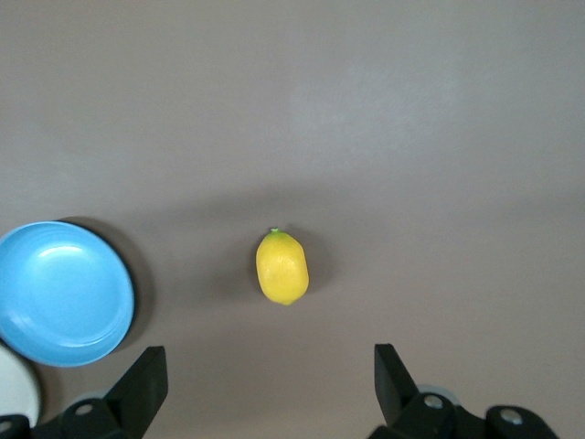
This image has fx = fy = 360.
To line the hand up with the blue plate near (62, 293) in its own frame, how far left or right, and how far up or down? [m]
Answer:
0.294m to the left / 0.071m down.
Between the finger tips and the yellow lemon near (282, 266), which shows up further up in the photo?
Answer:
The yellow lemon near (282, 266).
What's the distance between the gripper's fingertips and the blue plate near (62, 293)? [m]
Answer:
0.425m.
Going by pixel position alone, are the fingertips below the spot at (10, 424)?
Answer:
No.
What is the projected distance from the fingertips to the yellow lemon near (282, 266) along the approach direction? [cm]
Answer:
22.8cm.
